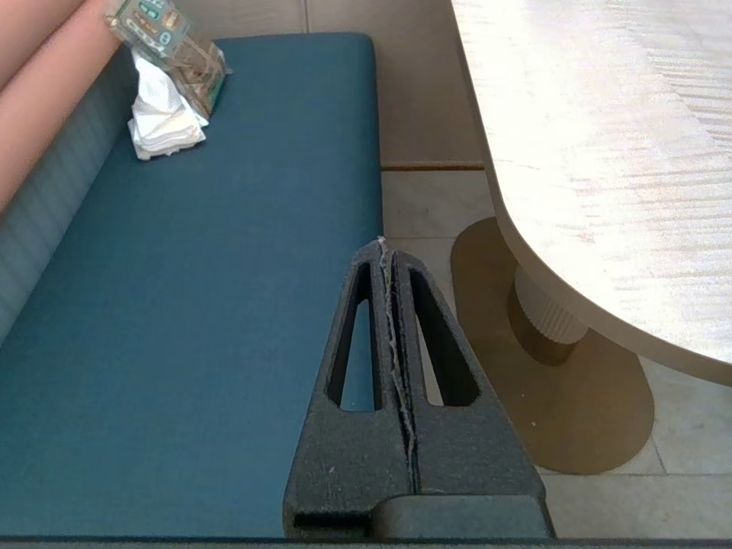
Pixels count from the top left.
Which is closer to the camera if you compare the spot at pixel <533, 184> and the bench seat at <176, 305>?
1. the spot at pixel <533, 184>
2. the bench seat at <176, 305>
1
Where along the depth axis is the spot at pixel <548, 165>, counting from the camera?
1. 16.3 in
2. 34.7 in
1
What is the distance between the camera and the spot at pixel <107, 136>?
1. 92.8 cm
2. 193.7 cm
1
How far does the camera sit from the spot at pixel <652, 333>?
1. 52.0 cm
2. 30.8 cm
2
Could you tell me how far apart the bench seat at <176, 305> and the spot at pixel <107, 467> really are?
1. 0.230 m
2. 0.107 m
1
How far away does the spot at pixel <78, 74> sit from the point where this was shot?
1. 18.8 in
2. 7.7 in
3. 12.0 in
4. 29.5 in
4
